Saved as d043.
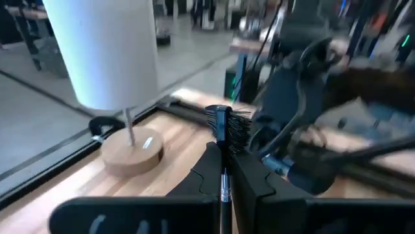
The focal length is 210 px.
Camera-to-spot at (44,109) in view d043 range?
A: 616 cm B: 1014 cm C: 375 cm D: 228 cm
D
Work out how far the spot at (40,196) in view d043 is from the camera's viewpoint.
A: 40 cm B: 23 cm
A
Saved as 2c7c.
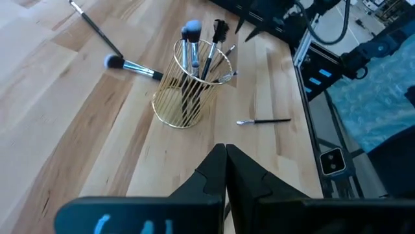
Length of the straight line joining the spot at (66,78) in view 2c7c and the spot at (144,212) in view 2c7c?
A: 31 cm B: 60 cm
A
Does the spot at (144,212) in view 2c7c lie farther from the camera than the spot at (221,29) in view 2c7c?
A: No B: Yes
A
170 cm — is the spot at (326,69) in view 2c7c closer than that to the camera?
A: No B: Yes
B
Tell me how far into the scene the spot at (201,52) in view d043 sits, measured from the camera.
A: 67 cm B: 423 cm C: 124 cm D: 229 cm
B
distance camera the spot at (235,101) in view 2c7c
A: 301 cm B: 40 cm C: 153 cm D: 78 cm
B
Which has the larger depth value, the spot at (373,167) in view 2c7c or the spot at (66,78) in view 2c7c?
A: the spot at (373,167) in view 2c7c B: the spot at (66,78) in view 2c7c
A
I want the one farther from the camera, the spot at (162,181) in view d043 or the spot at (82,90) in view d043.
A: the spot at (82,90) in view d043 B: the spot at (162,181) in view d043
B
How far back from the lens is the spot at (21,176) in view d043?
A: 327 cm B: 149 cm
B
